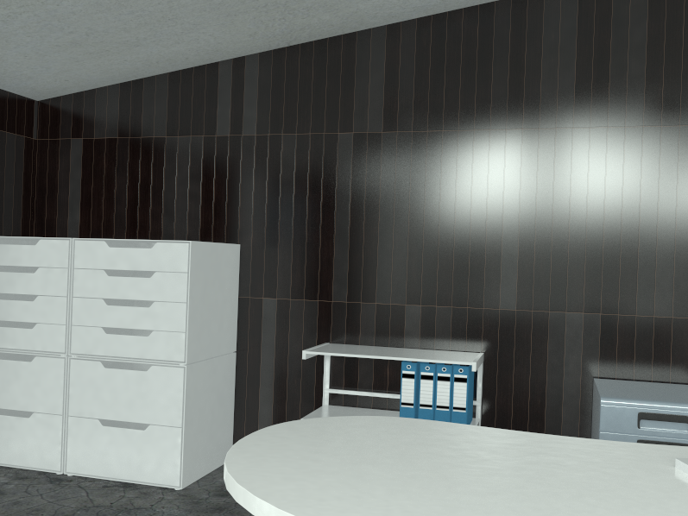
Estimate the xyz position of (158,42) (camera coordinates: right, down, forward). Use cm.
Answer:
(-92, -107, 378)

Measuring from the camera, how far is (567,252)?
3.67 meters

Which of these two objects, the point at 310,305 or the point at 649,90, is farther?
the point at 310,305

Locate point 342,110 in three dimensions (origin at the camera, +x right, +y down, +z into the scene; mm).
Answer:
(-10, -765, 3986)

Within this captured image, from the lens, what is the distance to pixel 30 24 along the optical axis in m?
3.35

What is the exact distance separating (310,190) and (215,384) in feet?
3.66

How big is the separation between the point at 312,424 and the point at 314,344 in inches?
92.3

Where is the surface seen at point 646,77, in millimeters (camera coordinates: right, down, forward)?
(1403, -838, 3610)

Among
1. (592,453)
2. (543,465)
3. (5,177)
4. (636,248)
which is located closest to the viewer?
(543,465)

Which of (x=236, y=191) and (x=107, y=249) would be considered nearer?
(x=107, y=249)

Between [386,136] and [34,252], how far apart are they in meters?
1.86

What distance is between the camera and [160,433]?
358cm

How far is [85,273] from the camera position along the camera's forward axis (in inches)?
145

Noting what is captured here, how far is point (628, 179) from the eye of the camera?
142 inches

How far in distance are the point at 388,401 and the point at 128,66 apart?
2.24 m

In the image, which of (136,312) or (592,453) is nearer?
(592,453)

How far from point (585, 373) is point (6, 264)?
289cm

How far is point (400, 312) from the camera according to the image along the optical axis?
12.7 ft

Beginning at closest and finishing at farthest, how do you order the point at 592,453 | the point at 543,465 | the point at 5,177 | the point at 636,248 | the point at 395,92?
the point at 543,465
the point at 592,453
the point at 636,248
the point at 395,92
the point at 5,177

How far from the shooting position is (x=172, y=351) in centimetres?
355

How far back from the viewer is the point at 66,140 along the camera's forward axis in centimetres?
441

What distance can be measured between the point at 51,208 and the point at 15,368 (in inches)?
41.7

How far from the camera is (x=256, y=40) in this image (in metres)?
3.94
